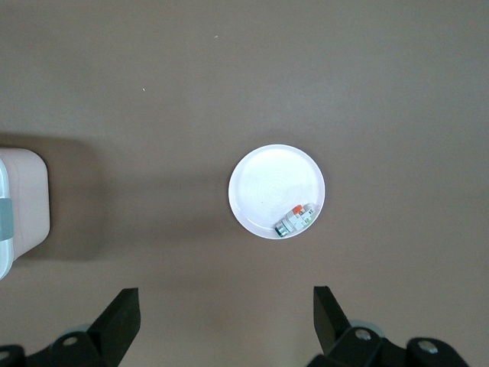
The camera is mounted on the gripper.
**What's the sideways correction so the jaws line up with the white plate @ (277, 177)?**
Right by 7.6 centimetres.

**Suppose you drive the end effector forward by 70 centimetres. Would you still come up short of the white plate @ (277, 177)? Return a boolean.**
False

